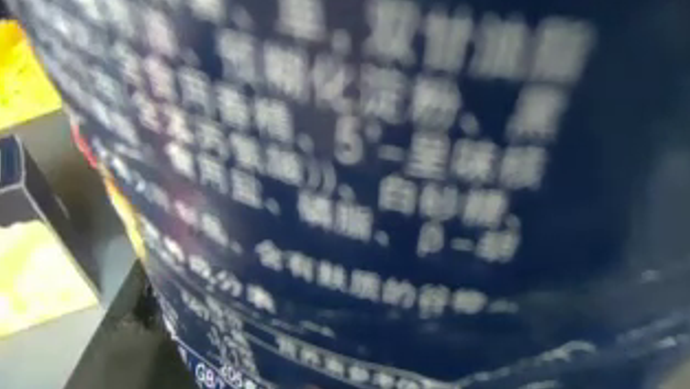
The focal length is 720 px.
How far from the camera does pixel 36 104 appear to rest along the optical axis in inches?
18.65

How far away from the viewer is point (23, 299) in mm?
360

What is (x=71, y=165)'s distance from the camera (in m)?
0.45

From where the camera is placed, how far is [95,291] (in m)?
0.38

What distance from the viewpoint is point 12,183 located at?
12.05 inches

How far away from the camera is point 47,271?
351 mm
